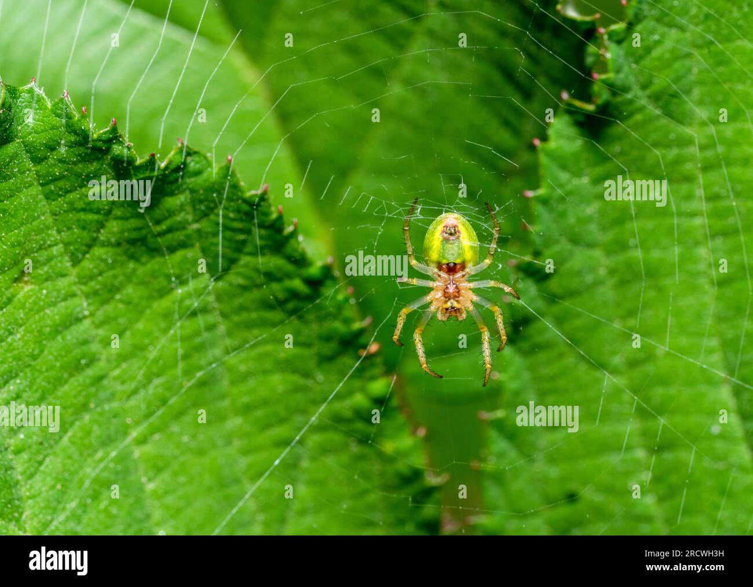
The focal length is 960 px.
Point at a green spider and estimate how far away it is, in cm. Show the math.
Location: (451, 281)
Opposite edges: (448, 213), (484, 386)
Apparent size = sqrt((484 - 448)^2 + (386 - 213)^2) = 177 px
Real size: about 1.3 cm
Depth = focal length * real size / apparent size = 960 * 1.3 / 177 = 7.1 cm
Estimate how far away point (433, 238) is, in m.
0.070
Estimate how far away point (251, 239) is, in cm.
6.3
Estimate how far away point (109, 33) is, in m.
0.068
